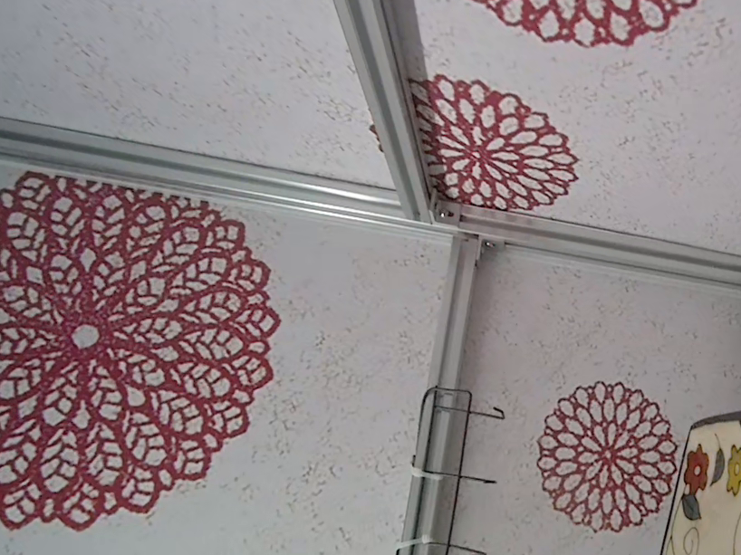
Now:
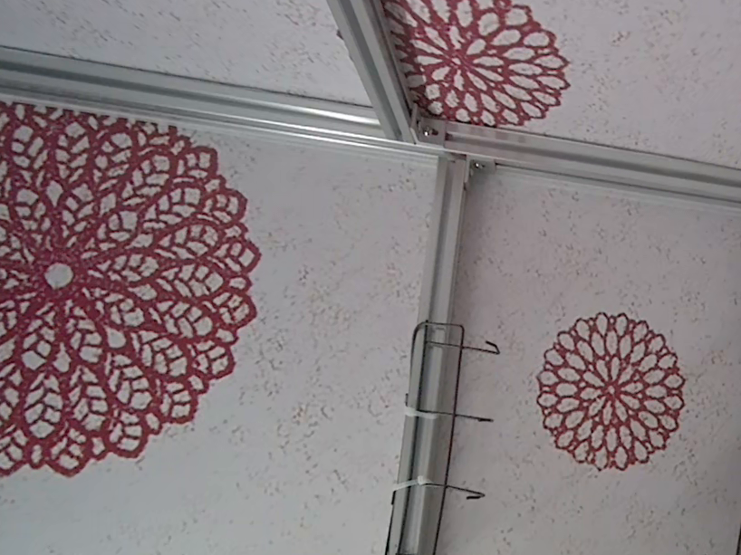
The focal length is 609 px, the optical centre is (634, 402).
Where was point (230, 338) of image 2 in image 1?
[246, 398]
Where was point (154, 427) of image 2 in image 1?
[166, 483]
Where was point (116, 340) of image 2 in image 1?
[135, 399]
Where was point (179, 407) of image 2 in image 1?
[193, 465]
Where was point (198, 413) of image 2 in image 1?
[211, 470]
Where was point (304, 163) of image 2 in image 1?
[326, 238]
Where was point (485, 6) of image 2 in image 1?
[507, 112]
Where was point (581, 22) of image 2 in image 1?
[591, 128]
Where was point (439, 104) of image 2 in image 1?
[456, 189]
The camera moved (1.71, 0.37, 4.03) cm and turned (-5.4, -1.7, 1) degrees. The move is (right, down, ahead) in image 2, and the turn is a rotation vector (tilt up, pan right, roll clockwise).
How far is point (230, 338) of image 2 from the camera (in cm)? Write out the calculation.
Same point in image 1: (246, 398)
Lens distortion: small
With the camera's turn undone = (246, 398) rotated by (5.4, 1.7, -1) degrees = (269, 348)
Shift in x = 269 - 230 = 39 px
Pixels from centre = 269 - 634 = -365 px
Depth = (focal length * move right - pixels from centre * move ahead) / shift = (609 * 1.71 - (-365) * 4.03) / 39 = (1041.39 - (-1470.95)) / 39 = 2512.34 / 39 = 64.4 cm
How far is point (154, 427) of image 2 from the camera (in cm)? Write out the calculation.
Same point in image 1: (166, 483)
Lens distortion: small
With the camera's turn undone = (166, 483) rotated by (5.4, 1.7, -1) degrees = (199, 432)
Shift in x = 199 - 154 = 45 px
Pixels from centre = 199 - 634 = -435 px
Depth = (focal length * move right - pixels from centre * move ahead) / shift = (609 * 1.71 - (-435) * 4.03) / 45 = (1041.39 - (-1753.05)) / 45 = 2794.44 / 45 = 62.1 cm
